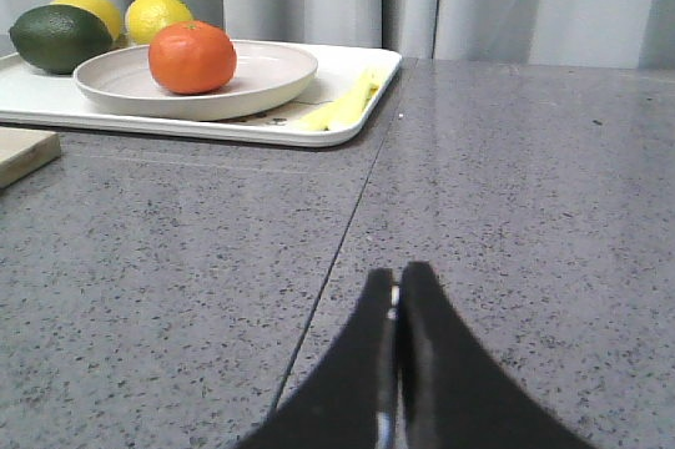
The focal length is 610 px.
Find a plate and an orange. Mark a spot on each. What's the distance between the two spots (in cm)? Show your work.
Plate: pixel (272, 71), depth ≈ 60.2 cm
Orange: pixel (192, 53), depth ≈ 50.5 cm
Difference across the image ≈ 4.6 cm
Depth difference = 60.2 − 50.5 = 9.7 cm
Total distance = √(difference across the image² + depth difference²) = √(4.6² + 9.7²) = 10.7 cm
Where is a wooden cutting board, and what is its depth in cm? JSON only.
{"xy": [26, 149], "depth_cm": 39.0}
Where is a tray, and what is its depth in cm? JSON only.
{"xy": [34, 99], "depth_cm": 52.9}
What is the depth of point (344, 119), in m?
0.469
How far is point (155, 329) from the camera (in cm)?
25.3
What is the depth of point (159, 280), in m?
0.287
